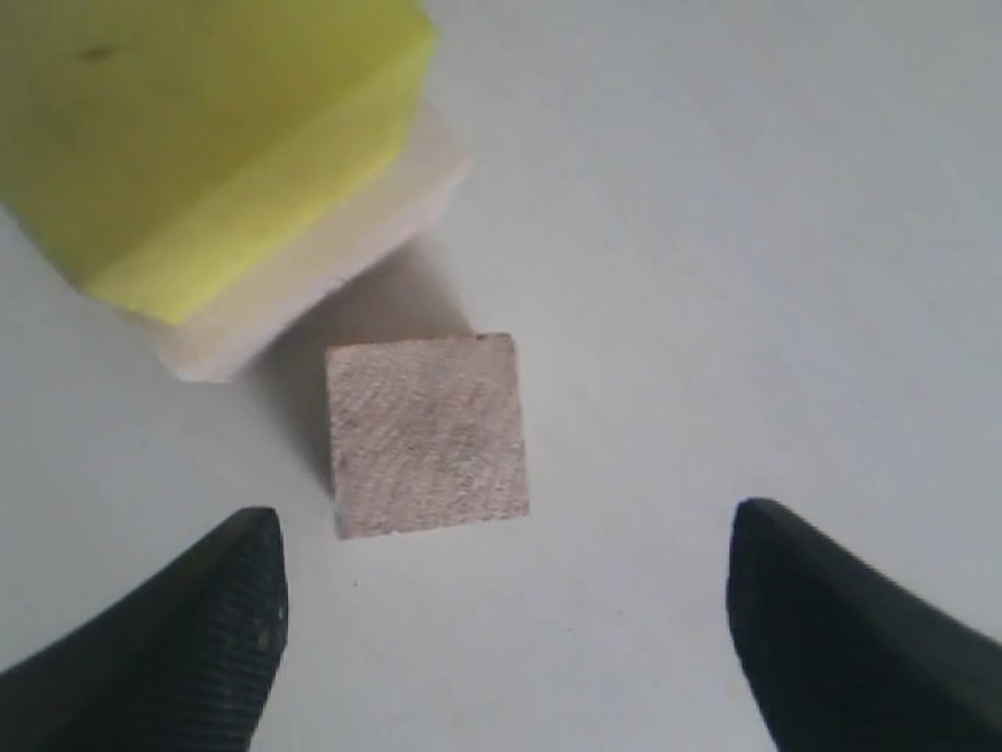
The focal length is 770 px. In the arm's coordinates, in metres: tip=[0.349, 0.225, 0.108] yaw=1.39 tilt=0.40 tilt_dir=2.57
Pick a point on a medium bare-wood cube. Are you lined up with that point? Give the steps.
Medium bare-wood cube: pixel (426, 411)
Going straight down, the gripper lands at: (448, 480)
Offset right in the picture: about -0.006 m
Offset up in the picture: about 0.017 m
Picture right, in the arm's axes = (cos(yaw), sin(yaw)) = (cos(1.39), sin(1.39)) = (0.180, 0.984)
Picture up, in the arm's axes = (-sin(yaw), cos(yaw)) = (-0.984, 0.180)
Move = offset right * picture right + offset up * picture up = -0.006 * (0.180, 0.984) + 0.017 * (-0.984, 0.180) = (-0.018, -0.003) m
Goal = tip + move = (0.349, 0.225) + (-0.018, -0.003) = (0.331, 0.222) m
Length of the move = sqrt((-0.018)^2 + (-0.003)^2) = 0.018 m
Lined up (within 0.02 m)? 0.018 < 0.02, so yes
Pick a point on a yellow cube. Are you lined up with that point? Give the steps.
Yellow cube: pixel (179, 133)
Going straight down, the gripper lands at: (448, 480)
Offset right in the picture: about -0.049 m
Offset up in the picture: about 0.060 m
Picture right, in the arm's axes = (cos(yaw), sin(yaw)) = (cos(1.39), sin(1.39)) = (0.180, 0.984)
Picture up, in the arm's axes = (-sin(yaw), cos(yaw)) = (-0.984, 0.180)
Move = offset right * picture right + offset up * picture up = -0.049 * (0.180, 0.984) + 0.060 * (-0.984, 0.180) = (-0.068, -0.037) m
Goal = tip + move = (0.349, 0.225) + (-0.068, -0.037) = (0.281, 0.188) m
Length of the move = sqrt((-0.068)^2 + (-0.037)^2) = 0.077 m
Lined up (within 0.02 m)? 0.077 >= 0.02, so no
